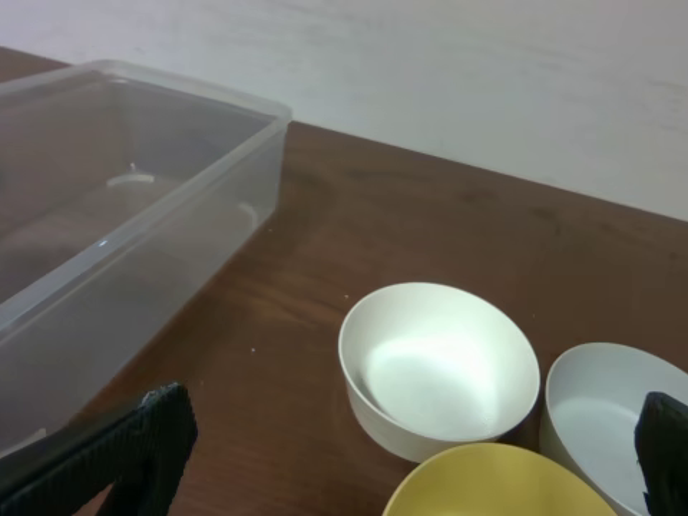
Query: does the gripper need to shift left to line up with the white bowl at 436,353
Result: No.
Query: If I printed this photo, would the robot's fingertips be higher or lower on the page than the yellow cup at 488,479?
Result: The robot's fingertips are higher in the photo.
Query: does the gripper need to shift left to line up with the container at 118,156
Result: Yes.
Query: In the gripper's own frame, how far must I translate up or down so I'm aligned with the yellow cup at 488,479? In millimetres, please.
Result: It's 128 millimetres down.
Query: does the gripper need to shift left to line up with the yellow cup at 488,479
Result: No.
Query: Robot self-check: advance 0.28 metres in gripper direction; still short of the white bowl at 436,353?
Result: No.
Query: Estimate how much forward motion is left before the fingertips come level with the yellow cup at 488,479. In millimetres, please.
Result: 94 millimetres in the pointing direction.
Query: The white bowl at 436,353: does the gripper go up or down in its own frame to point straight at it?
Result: The gripper should go down.
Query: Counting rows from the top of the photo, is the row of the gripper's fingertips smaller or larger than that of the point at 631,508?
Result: The row number is smaller for the gripper's fingertips.
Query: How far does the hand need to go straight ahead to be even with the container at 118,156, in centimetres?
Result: Looks like 35.2 centimetres.
